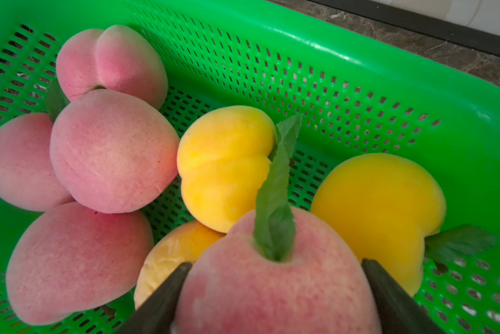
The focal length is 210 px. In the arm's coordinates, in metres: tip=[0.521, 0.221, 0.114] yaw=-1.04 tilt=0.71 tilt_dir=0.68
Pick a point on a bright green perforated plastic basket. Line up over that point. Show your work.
Bright green perforated plastic basket: pixel (242, 51)
Spot straight below the gripper: (279, 272)
Gap right in the picture ≈ -0.029 m
Gap up in the picture ≈ 0.122 m
Picture right, in the arm's axes = (cos(yaw), sin(yaw)) = (cos(-1.04), sin(-1.04)) = (0.506, -0.862)
Picture up, in the arm's axes = (-sin(yaw), cos(yaw)) = (0.862, 0.506)
Move = gap right · picture right + gap up · picture up = -0.029 · (0.506, -0.862) + 0.122 · (0.862, 0.506) = (0.090, 0.087) m
New position = tip + move = (0.521, 0.221) + (0.090, 0.087) = (0.611, 0.308) m
Distance to move = √(0.090² + 0.087²) = 0.125 m
Lined up before the move (within 0.02 m)? 0.125 ≥ 0.02, so no
